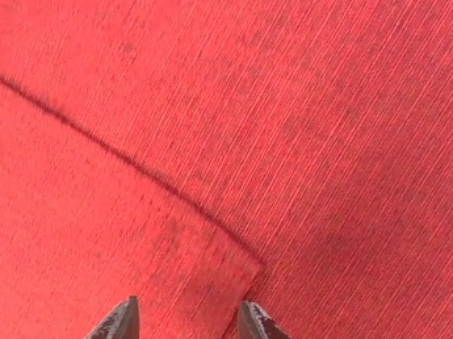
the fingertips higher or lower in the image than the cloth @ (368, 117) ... Lower.
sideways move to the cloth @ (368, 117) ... Right by 5.8cm.
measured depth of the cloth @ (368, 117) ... 16.3cm.
